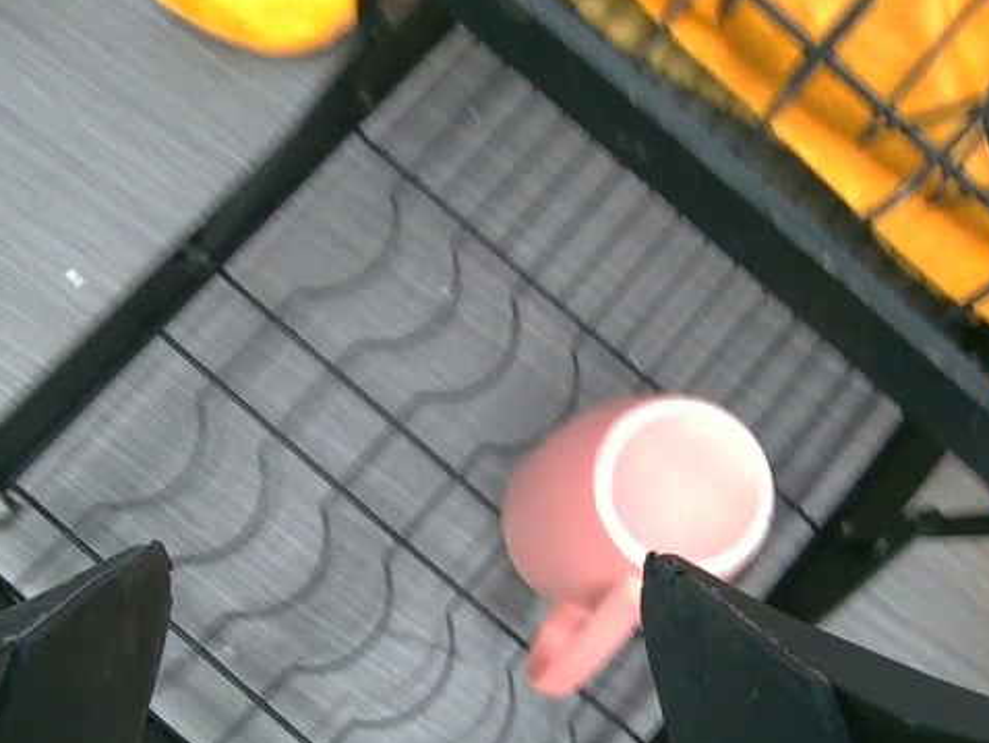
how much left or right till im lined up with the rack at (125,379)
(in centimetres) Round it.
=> 13 centimetres left
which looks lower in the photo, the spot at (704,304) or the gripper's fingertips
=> the gripper's fingertips
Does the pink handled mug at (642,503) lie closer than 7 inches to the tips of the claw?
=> yes
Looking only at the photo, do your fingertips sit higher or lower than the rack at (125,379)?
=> lower
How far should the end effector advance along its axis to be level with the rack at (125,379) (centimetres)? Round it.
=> 18 centimetres
